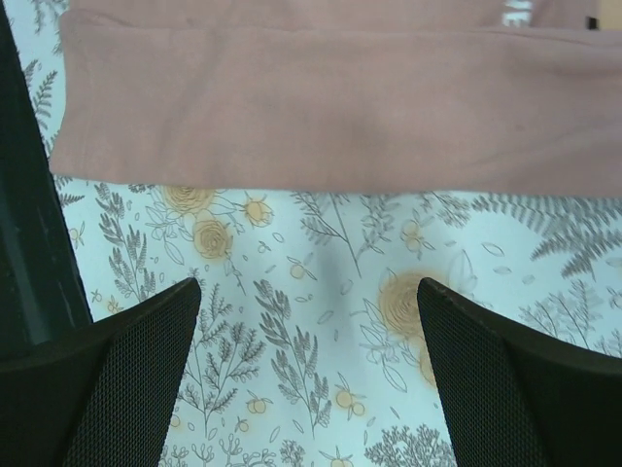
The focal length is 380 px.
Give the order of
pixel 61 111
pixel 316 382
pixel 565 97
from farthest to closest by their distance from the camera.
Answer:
1. pixel 61 111
2. pixel 316 382
3. pixel 565 97

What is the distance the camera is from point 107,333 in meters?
0.090

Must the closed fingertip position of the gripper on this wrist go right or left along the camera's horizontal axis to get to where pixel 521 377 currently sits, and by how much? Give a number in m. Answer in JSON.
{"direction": "right", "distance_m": 0.043}

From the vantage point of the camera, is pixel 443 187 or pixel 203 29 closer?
pixel 443 187

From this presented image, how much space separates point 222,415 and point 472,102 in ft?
0.864

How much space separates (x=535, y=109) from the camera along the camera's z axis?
213 millimetres

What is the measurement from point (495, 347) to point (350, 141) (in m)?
0.175

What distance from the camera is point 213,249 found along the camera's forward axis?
0.264 meters

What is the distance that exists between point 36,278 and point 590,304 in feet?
1.267

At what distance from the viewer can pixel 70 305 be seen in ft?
0.966

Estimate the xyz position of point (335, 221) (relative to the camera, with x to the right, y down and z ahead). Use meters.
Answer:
(0.016, -0.010, 0.243)

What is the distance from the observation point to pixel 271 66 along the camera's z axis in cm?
24.6

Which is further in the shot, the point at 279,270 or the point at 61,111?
the point at 61,111

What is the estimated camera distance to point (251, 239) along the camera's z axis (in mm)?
257

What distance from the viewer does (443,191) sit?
228mm

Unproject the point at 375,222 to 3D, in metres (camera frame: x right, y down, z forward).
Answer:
(0.040, -0.010, 0.238)

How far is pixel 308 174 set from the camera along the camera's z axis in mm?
245

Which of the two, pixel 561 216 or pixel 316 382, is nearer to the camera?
pixel 561 216

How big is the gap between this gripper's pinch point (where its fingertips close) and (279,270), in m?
0.107

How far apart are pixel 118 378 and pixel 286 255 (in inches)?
6.64

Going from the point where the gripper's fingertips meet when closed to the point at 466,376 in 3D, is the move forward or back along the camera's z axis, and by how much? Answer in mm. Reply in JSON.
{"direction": "back", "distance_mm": 46}

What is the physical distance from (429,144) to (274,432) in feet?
0.707

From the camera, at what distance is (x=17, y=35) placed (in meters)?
0.289

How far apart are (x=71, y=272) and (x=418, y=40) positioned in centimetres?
29.6

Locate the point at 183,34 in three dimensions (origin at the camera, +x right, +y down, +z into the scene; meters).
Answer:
(-0.087, -0.139, 0.258)

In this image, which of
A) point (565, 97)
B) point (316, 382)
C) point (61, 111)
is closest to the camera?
point (565, 97)

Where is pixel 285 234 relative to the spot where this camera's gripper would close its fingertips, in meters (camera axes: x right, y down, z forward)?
(-0.016, -0.021, 0.102)
